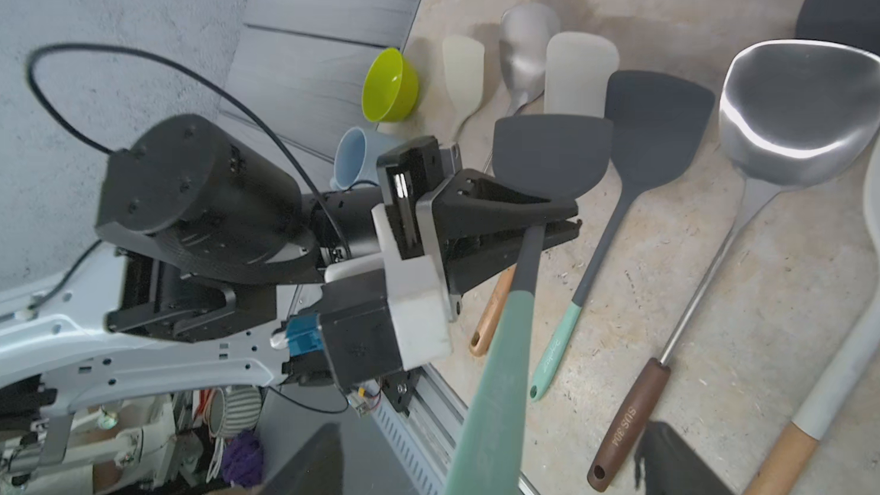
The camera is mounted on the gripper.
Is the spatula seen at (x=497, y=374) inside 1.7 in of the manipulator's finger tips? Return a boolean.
True
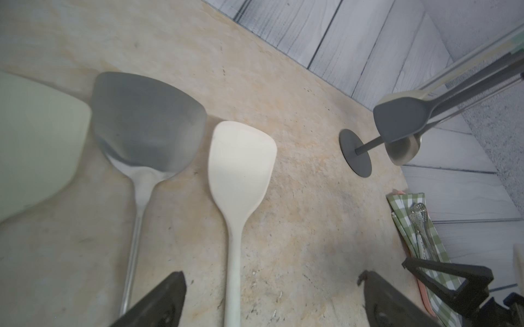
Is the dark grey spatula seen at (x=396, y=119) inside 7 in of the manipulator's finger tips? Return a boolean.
False
